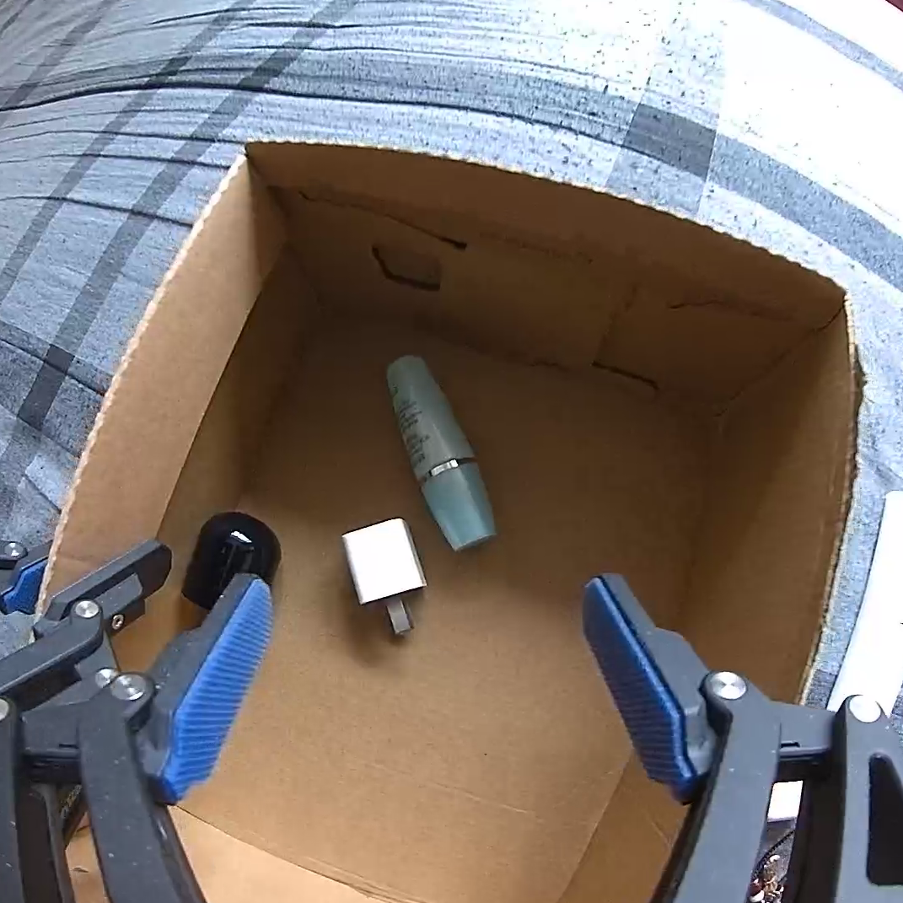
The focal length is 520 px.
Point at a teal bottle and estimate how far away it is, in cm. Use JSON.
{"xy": [441, 458], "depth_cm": 20.8}
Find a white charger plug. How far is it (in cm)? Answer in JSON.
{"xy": [378, 563], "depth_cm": 19.7}
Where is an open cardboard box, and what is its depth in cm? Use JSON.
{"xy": [137, 382], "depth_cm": 14.3}
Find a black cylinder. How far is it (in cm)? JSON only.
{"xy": [234, 555], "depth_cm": 19.8}
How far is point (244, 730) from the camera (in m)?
0.208
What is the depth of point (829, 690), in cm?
18.2
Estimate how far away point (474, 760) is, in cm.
19.7
